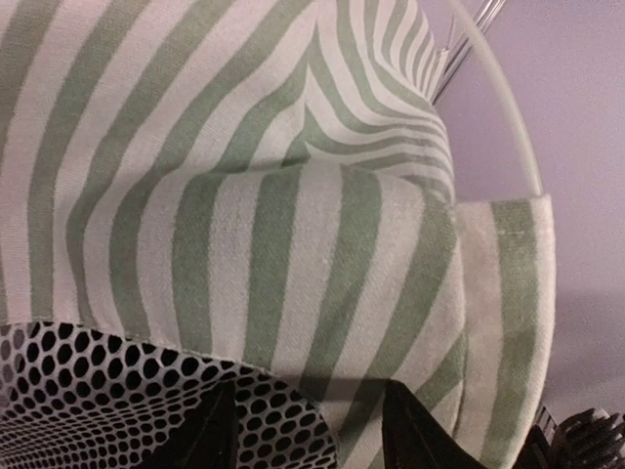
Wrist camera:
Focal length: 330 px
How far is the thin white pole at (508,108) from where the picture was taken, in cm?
Looks like 60.1 cm.
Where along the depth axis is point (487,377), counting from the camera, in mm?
Roughly 86 mm from the viewpoint.
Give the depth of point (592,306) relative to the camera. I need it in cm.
That's 48.9 cm.
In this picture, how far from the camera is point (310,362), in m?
The depth is 0.088 m.
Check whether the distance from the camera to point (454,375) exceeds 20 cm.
nope
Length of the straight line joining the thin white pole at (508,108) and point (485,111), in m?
Around 0.055 m, point to point.
